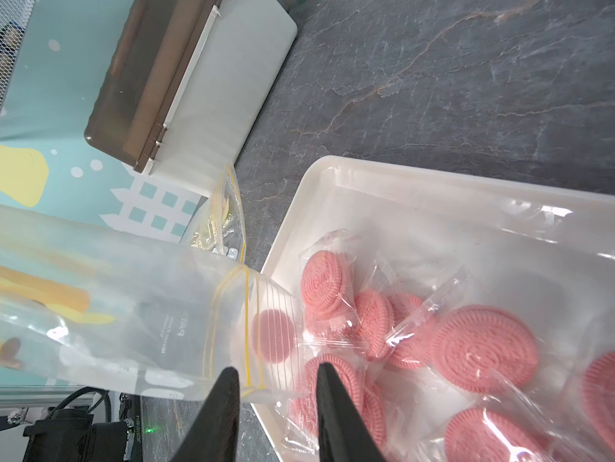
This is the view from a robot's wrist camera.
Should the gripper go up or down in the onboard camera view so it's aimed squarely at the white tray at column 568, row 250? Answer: up
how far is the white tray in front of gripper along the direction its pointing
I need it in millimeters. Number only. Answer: 56
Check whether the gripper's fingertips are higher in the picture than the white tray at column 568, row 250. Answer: no
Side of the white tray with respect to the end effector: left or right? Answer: right
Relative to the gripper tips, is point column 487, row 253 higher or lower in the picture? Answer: higher
